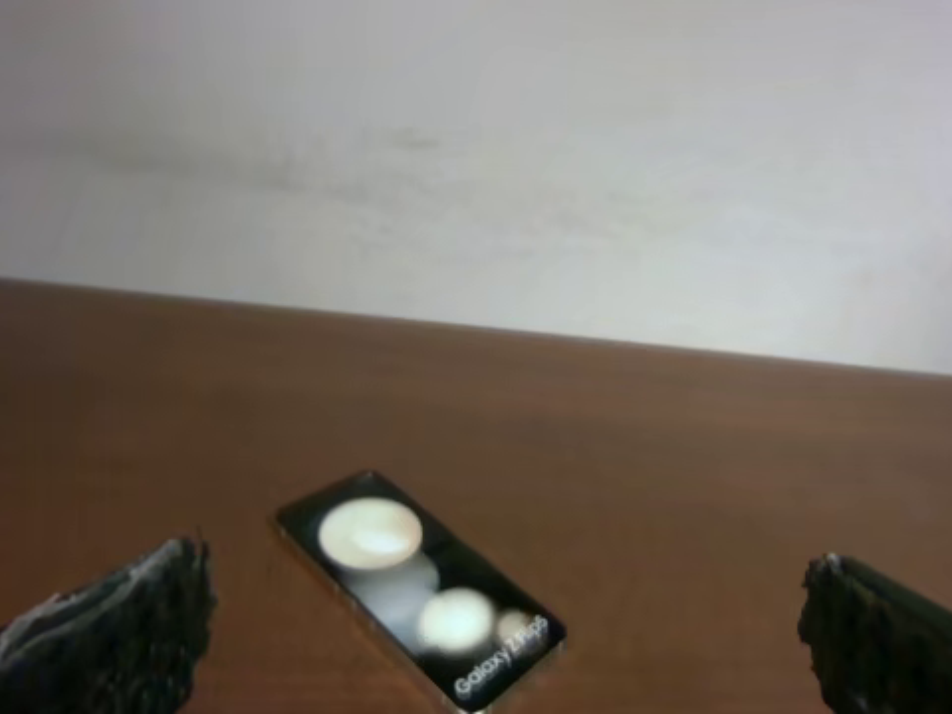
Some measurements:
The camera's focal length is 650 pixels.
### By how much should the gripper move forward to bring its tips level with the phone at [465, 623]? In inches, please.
6.1 in along the approach axis.

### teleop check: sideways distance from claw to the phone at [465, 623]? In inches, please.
About 1.1 in to the left, I think.

